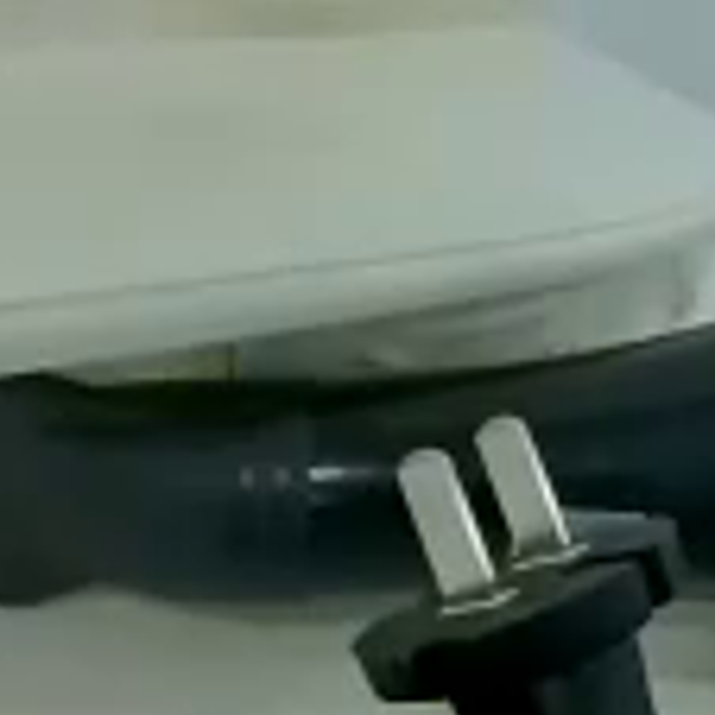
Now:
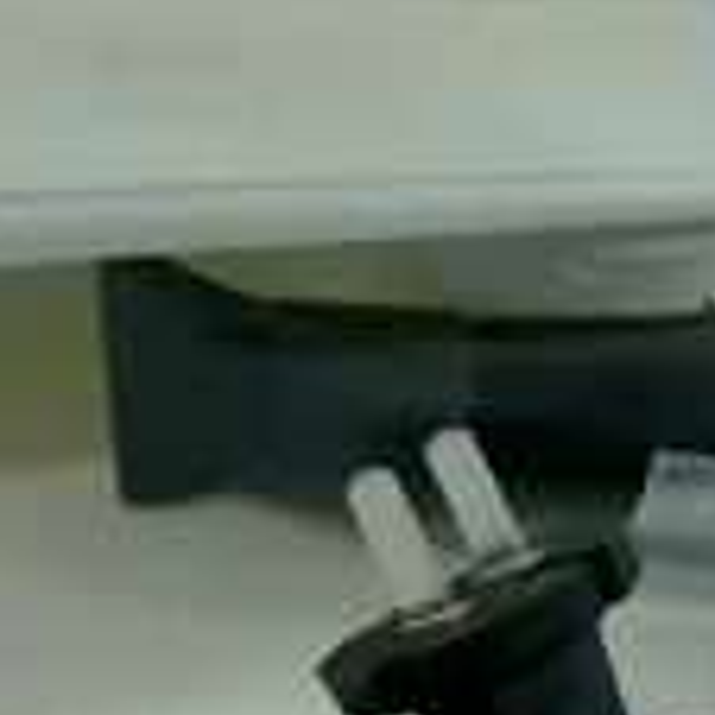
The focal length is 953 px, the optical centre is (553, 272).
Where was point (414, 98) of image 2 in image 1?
[201, 174]
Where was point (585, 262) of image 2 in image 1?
[403, 335]
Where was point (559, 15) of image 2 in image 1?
[390, 54]
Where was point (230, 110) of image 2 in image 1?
out of view
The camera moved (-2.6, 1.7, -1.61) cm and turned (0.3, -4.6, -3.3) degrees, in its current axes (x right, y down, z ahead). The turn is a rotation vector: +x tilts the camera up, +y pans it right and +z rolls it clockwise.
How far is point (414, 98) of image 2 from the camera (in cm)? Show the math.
Same point in image 1: (201, 174)
Lens distortion: too large to triangulate
Depth by eye ≈ 22.1 cm
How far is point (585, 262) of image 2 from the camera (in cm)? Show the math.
Same point in image 1: (403, 335)
Lens distortion: small
With the camera's turn undone = (403, 335) rotated by (-0.3, 4.6, 3.3) degrees = (477, 333)
Disparity in x = 477 − 585 = -108 px
Pixels from centre = 477 − 553 = -76 px
Depth = (focal length × move right − pixels from centre × move ahead) ÷ disparity = (953 × (-2.6) − (-76) × (-1.61)) ÷ (-108) = (-2477.8 − 122.36) ÷ (-108) = -2600.16 ÷ (-108) = 24.1 cm
